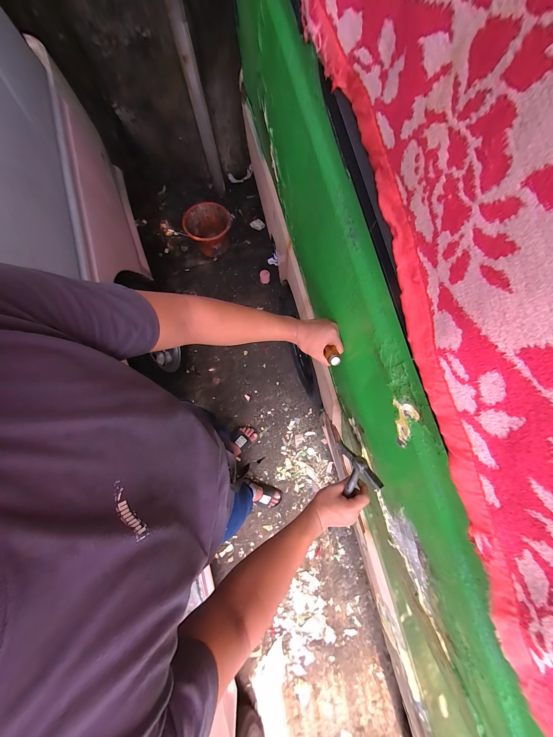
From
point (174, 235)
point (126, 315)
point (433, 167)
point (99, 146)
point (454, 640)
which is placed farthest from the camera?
point (174, 235)

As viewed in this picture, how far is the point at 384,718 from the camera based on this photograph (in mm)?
1087

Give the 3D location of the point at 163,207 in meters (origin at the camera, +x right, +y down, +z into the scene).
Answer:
(-0.704, -0.999, 1.483)

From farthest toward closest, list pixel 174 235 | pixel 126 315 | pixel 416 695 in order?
1. pixel 174 235
2. pixel 416 695
3. pixel 126 315

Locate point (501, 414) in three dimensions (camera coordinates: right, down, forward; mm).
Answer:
(189, 38, 199)

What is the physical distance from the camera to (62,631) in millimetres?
138

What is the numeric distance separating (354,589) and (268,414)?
0.946 meters

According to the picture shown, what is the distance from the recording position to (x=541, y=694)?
0.225 meters

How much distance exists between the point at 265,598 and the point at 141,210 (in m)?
1.844

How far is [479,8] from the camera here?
0.520 ft

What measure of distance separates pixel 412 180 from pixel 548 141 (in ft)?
0.345

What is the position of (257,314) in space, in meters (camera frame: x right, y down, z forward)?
(-0.034, -0.100, 0.438)

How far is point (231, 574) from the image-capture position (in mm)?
386

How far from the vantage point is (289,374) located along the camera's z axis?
134.9 cm

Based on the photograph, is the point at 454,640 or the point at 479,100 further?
the point at 454,640

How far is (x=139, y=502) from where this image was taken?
22.3 centimetres

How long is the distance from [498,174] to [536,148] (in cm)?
2.1

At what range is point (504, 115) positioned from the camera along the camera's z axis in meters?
0.160

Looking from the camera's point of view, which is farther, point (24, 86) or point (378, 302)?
point (24, 86)

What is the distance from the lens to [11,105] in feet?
2.118

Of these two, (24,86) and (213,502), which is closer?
(213,502)

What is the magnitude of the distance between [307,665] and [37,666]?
5.312ft

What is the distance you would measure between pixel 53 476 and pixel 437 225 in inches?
14.49
